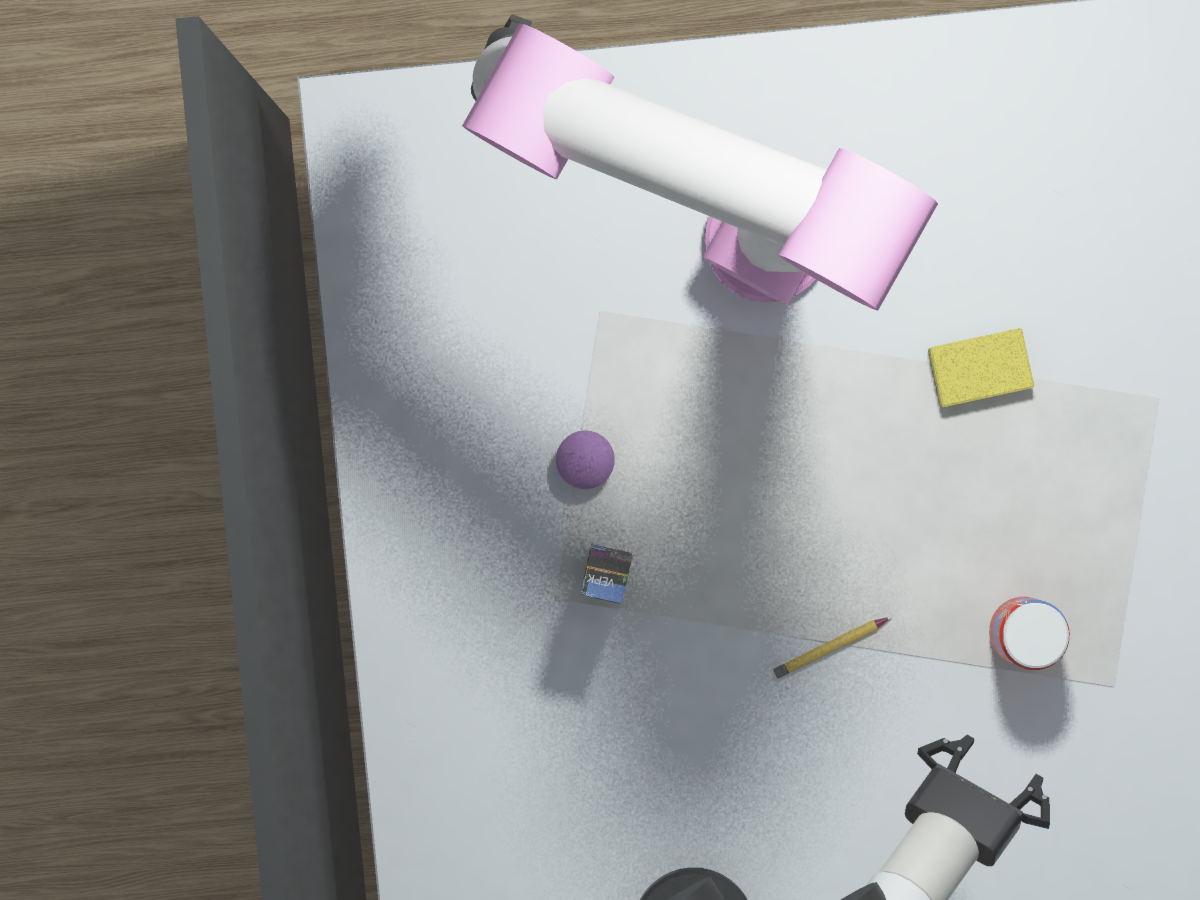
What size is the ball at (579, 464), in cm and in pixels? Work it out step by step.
Real size ≈ 5.5 cm
Opposite edges: (564, 480), (605, 439)
Apparent size = √((605 - 564)² + (480 - 439)²) = 58 px
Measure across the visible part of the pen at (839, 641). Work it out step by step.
Real size ≈ 12.5 cm
Opposite edges: (775, 674), (891, 616)
Apparent size = √((891 - 775)² + (674 - 616)²) = 130 px
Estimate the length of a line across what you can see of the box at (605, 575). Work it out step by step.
Real size ≈ 4.7 cm
Opposite edges: (600, 599), (611, 549)
Apparent size = √((611 - 600)² + (599 - 549)²) = 51 px
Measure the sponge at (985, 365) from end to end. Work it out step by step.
Real size ≈ 9.1 cm
Opposite edges: (934, 377), (1027, 357)
Apparent size = √((1027 - 934)² + (377 - 357)²) = 95 px
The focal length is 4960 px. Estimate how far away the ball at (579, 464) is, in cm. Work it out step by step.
Distance from the camera = focal length · real size / apparent size = 4960 · 5.5 / 58 = 470.3 cm
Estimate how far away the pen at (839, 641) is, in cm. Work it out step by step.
Distance from the camera = focal length · real size / apparent size = 4960 · 12.5 / 130 = 476.9 cm
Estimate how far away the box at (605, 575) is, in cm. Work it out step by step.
Distance from the camera = focal length · real size / apparent size = 4960 · 4.7 / 51 = 457.1 cm
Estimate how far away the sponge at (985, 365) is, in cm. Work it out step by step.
Distance from the camera = focal length · real size / apparent size = 4960 · 9.1 / 95 = 475.1 cm
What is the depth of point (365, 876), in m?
5.429
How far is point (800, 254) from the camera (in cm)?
399.1
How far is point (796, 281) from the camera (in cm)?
467.2
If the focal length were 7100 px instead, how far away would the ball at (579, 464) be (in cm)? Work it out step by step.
Distance from the camera = focal length · real size / apparent size = 7100 · 5.5 / 58 = 673.3 cm
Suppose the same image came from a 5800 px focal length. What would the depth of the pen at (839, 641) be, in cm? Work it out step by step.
Distance from the camera = focal length · real size / apparent size = 5800 · 12.5 / 130 = 557.7 cm
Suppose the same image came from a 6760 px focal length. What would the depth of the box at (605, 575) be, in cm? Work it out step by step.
Distance from the camera = focal length · real size / apparent size = 6760 · 4.7 / 51 = 623.0 cm
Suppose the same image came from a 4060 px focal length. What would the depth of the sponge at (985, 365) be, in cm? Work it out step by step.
Distance from the camera = focal length · real size / apparent size = 4060 · 9.1 / 95 = 388.9 cm
